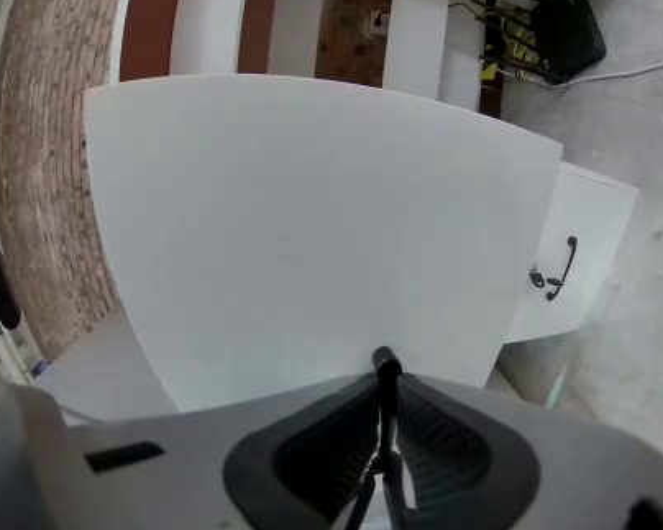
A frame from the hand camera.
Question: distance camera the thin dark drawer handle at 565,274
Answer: 271 millimetres.

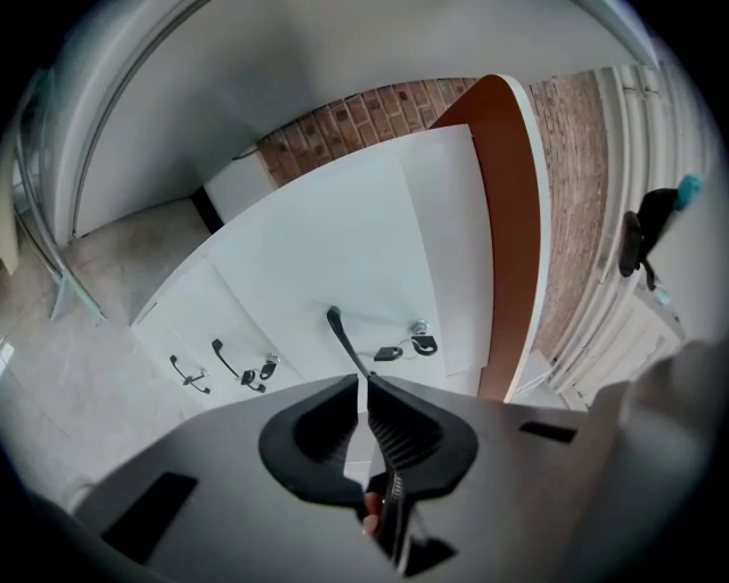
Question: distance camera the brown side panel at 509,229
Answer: 119 millimetres.

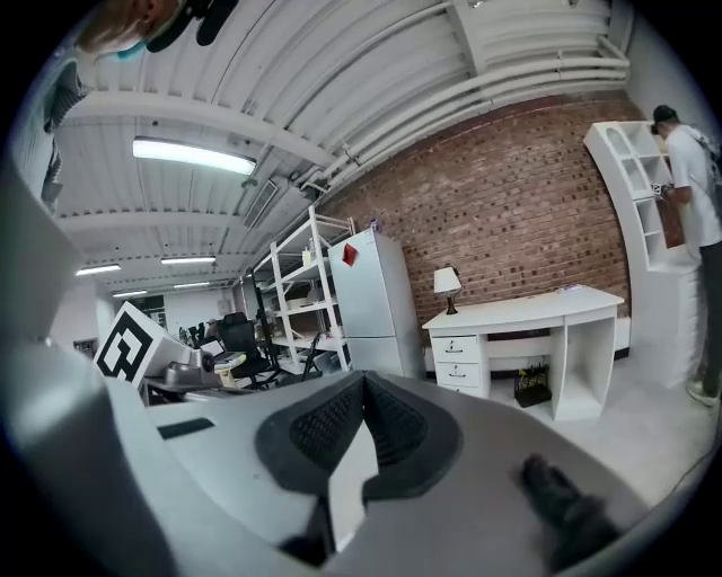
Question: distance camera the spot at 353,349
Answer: 1507 millimetres.

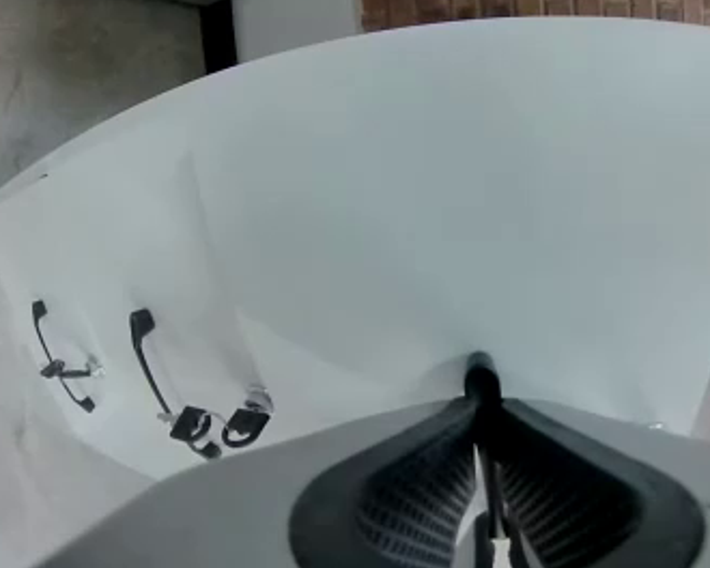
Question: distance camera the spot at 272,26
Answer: 562 millimetres.

